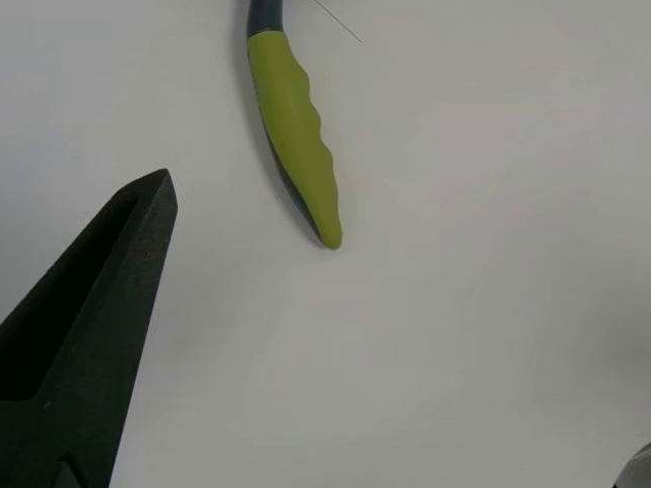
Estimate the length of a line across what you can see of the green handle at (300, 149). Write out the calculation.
Physical span ≈ 11.6 cm
Opposite edges: (265, 30), (330, 248)
Span in pixels = √((330 - 265)² + (248 - 30)²) = 227 px
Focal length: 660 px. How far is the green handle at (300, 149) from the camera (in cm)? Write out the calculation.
Depth = focal length · physical span / span in pixels = 660 · 11.6 / 227 = 33.7 cm
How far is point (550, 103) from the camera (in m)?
0.364
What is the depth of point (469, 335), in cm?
34.7
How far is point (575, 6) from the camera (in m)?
0.372
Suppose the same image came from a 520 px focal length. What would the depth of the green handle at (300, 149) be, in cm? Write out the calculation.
Depth = focal length · physical span / span in pixels = 520 · 11.6 / 227 = 26.6 cm
